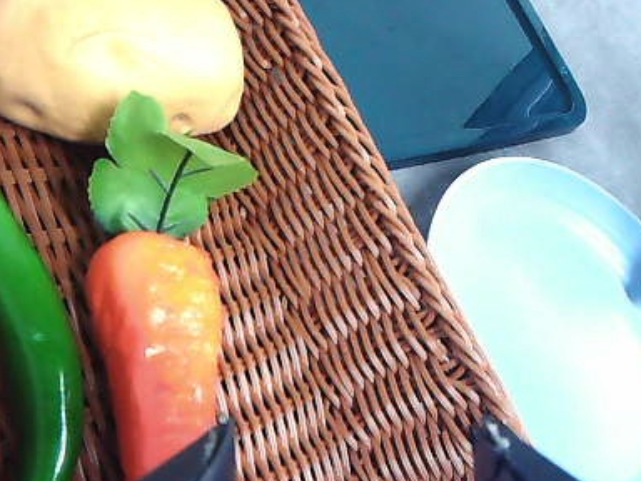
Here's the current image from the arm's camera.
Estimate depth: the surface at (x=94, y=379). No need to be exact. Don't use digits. Twenty-five centimetres
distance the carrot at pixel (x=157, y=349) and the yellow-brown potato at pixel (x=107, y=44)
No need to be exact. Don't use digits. Ten centimetres
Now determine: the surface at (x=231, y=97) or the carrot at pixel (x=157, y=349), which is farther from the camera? The surface at (x=231, y=97)
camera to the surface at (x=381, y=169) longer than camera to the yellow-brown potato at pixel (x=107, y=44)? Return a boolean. True
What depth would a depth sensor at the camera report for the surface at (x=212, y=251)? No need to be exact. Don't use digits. Thirty centimetres
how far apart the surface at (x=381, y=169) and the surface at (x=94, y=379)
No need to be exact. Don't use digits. Thirteen centimetres
